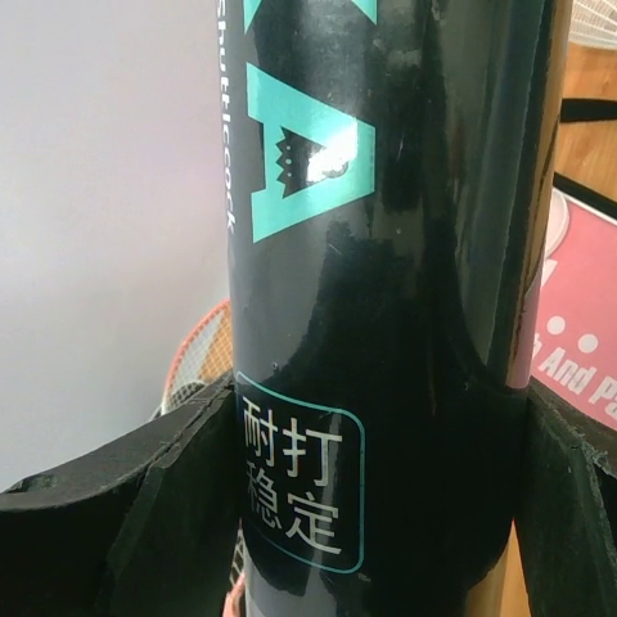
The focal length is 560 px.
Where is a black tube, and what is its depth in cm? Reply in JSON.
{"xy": [388, 97], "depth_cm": 8.2}
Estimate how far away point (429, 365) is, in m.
0.093
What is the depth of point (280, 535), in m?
0.103
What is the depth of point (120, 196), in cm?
63.9
